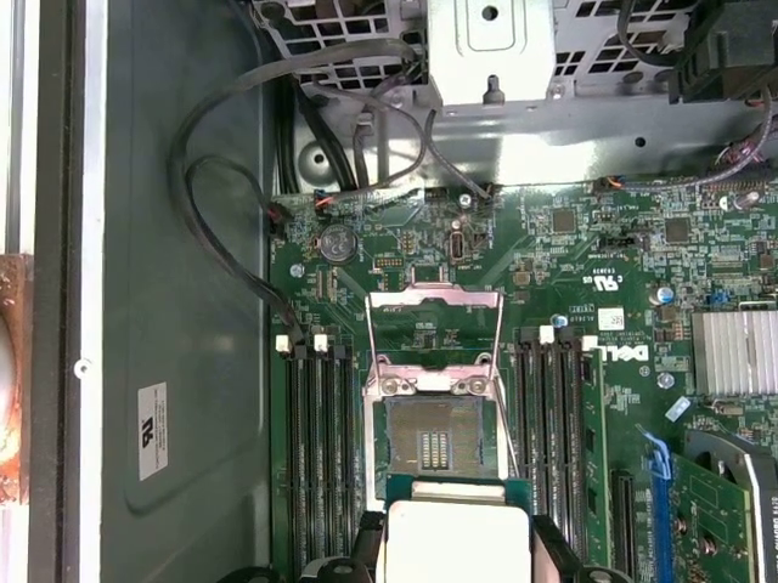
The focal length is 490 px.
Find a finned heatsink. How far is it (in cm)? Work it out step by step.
Position in the image: (736, 352)
Edge pixels: (734, 310), (736, 394)
Span in pixels = √((736 - 734)² + (394 - 310)²) = 84 px
Real span ≈ 4.2 cm
Distance from the camera = focal length · real span / span in pixels = 490 · 4.2 / 84 = 24.5 cm
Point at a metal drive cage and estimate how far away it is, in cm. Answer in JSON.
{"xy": [511, 73], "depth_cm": 18.4}
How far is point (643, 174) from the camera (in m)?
0.263
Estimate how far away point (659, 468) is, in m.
0.238
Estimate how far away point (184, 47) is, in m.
0.184
